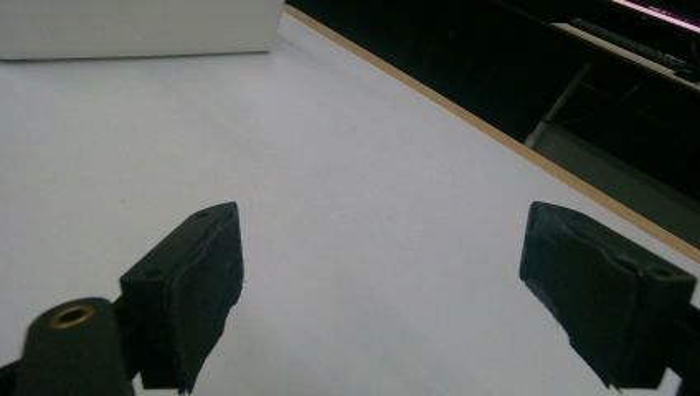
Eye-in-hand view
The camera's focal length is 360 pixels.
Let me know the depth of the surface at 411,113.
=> approx. 43 cm
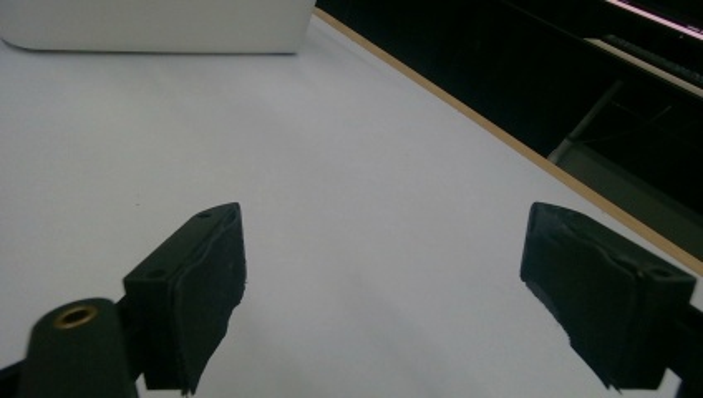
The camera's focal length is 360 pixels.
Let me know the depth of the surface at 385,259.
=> approx. 23 cm
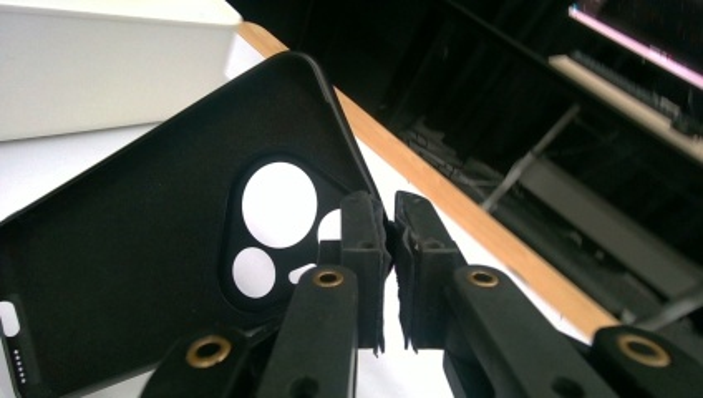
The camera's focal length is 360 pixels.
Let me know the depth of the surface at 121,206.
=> approx. 12 cm
